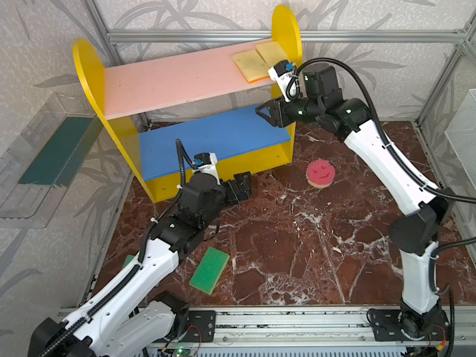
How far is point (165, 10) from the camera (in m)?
0.918
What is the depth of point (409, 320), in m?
0.656
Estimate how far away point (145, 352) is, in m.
0.710
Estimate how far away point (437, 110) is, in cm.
117.8
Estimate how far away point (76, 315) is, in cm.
42.0
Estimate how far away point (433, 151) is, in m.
1.193
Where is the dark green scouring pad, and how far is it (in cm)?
(68, 151), 65.2 cm
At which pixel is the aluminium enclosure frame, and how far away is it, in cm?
(156, 36), 95.4 cm
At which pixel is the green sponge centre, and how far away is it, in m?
(205, 277), 0.819 m
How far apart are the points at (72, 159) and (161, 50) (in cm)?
53.2
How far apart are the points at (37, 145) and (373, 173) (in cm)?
102.3
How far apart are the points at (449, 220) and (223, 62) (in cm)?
87.6
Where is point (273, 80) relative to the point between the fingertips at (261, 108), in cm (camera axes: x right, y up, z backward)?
3.2, 5.4, 7.9
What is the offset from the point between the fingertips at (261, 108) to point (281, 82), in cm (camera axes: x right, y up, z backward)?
5.0, 5.0, 8.5
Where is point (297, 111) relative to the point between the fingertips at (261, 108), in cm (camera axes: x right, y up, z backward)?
8.7, -2.0, 10.0
